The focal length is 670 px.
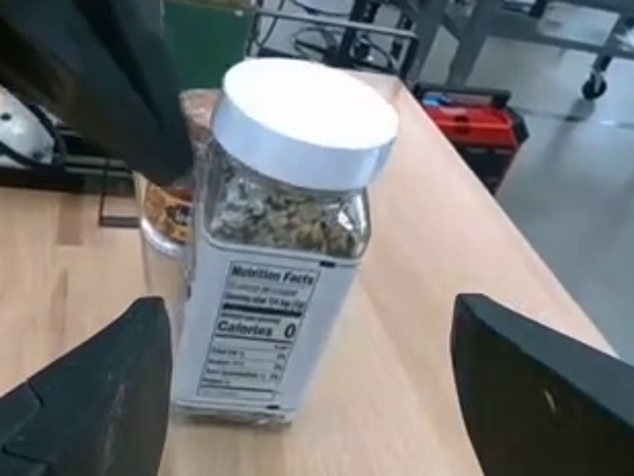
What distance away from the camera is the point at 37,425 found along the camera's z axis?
2.46 inches

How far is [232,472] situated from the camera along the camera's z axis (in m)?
0.20

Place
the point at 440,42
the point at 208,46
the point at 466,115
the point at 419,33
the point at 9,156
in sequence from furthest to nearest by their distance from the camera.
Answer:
1. the point at 440,42
2. the point at 419,33
3. the point at 466,115
4. the point at 9,156
5. the point at 208,46

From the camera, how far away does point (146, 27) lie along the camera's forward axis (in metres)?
0.17

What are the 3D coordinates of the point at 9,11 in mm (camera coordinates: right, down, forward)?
(-72, -53, 148)

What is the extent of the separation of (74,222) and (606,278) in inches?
83.47

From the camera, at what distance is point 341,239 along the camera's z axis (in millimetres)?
168

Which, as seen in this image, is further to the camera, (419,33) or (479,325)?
(419,33)

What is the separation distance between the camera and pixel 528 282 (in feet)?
1.06

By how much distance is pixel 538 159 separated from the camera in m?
2.88

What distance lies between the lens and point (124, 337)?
86 mm

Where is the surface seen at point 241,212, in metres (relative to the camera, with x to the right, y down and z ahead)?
(-0.019, -0.006, 0.161)

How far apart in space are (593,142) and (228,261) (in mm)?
3327

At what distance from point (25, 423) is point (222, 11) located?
0.871 feet

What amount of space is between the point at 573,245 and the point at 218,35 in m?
2.29

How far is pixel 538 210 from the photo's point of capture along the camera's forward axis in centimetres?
251.5

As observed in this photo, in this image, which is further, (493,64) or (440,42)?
(493,64)

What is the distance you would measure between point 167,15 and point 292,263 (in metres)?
0.18

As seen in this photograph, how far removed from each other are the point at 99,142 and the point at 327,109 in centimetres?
6.5

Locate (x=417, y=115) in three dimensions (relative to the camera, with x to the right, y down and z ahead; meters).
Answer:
(0.065, -0.080, 0.444)

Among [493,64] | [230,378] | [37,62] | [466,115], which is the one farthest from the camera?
[493,64]

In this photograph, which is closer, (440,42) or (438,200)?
(438,200)

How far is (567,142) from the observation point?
310.9 cm
